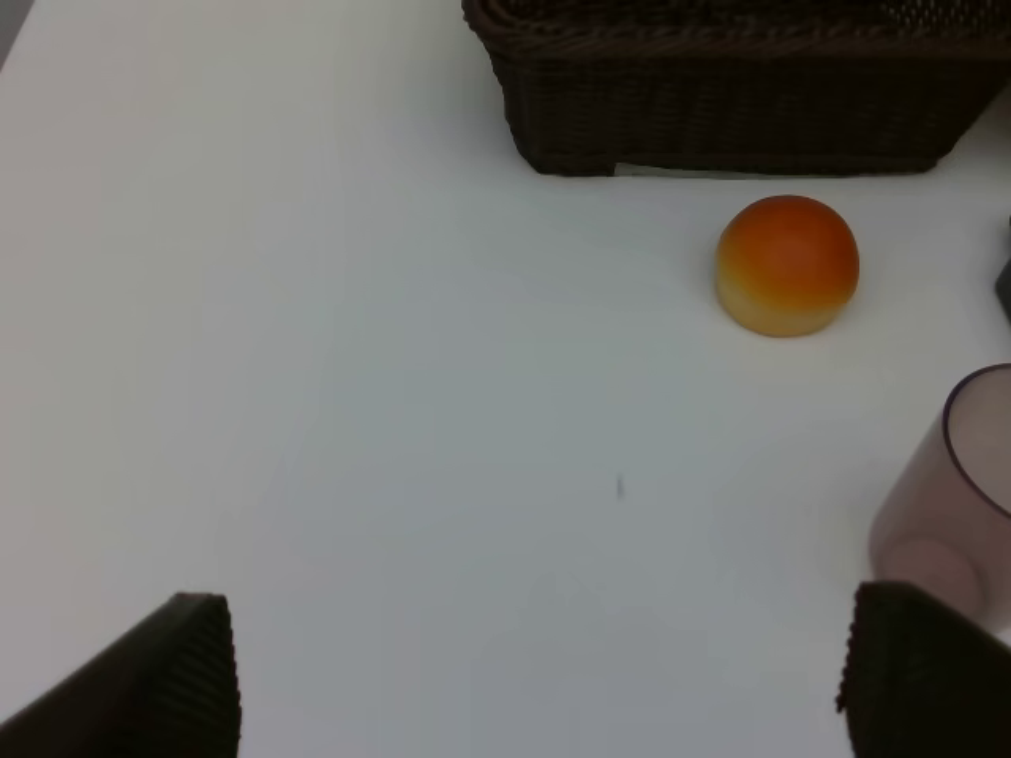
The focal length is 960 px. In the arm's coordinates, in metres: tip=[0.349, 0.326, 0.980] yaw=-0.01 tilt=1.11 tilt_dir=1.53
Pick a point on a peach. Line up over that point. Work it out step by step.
Peach: pixel (787, 262)
Spot straight below the gripper: below the picture
Offset right in the picture: about 0.136 m
Offset up in the picture: about 0.269 m
Picture right, in the arm's axes = (cos(yaw), sin(yaw)) = (cos(-0.01), sin(-0.01)) = (1.000, -0.010)
Picture up, in the arm's axes = (-sin(yaw), cos(yaw)) = (0.010, 1.000)
Move = offset right * picture right + offset up * picture up = 0.136 * (1.000, -0.010) + 0.269 * (0.010, 1.000) = (0.139, 0.268) m
Goal = tip + move = (0.349, 0.326) + (0.139, 0.268) = (0.488, 0.594) m
Distance to move = sqrt(0.139^2 + 0.268^2) = 0.302 m
Lined up before moving (within 0.02 m)? 0.302 >= 0.02, so no
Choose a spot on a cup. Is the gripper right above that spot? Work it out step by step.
Cup: pixel (954, 491)
Spot straight below the gripper: below the picture
Offset right in the picture: about 0.149 m
Offset up in the picture: about 0.116 m
Picture right, in the arm's axes = (cos(yaw), sin(yaw)) = (cos(-0.01), sin(-0.01)) = (1.000, -0.010)
Picture up, in the arm's axes = (-sin(yaw), cos(yaw)) = (0.010, 1.000)
Move = offset right * picture right + offset up * picture up = 0.149 * (1.000, -0.010) + 0.116 * (0.010, 1.000) = (0.150, 0.115) m
Goal = tip + move = (0.349, 0.326) + (0.150, 0.115) = (0.499, 0.441) m
Distance to move = sqrt(0.150^2 + 0.115^2) = 0.189 m
Lined up (within 0.02 m)? 0.189 >= 0.02, so no
